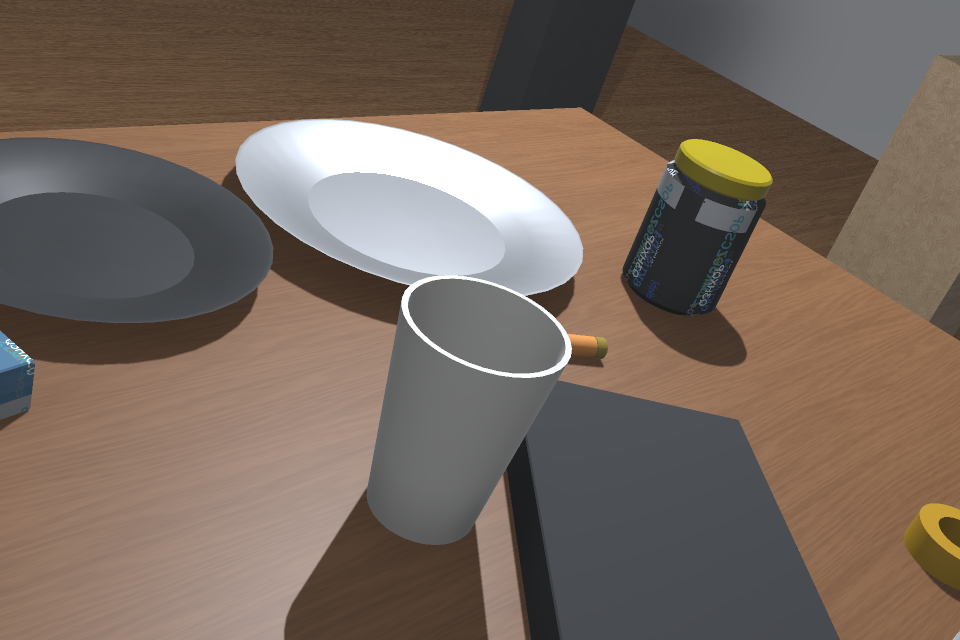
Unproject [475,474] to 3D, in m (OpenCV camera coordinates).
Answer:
(-0.002, 0.071, 0.475)

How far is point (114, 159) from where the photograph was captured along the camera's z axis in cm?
69.8

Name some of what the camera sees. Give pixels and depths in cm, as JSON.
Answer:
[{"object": "jar", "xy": [696, 227], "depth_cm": 75.7}, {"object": "cup", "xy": [458, 402], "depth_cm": 44.6}]

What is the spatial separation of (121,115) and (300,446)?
2.460 m

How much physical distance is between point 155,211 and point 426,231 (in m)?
0.198

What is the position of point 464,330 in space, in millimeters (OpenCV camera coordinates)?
(-8, 5, 512)

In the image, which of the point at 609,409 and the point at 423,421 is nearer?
the point at 423,421

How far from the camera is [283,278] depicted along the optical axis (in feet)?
2.186

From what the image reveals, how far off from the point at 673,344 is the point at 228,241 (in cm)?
32.2

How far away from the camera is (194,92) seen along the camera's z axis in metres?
3.033

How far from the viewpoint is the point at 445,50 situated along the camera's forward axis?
4.159 meters

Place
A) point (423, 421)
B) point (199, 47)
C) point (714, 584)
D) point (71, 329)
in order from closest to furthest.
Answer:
point (423, 421) → point (714, 584) → point (71, 329) → point (199, 47)

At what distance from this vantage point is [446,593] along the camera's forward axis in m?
0.477

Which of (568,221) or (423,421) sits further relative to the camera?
(568,221)

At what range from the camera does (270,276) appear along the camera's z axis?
664mm

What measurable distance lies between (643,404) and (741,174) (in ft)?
0.751

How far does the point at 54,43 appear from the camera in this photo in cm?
302.2

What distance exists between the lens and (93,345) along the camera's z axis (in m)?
0.550
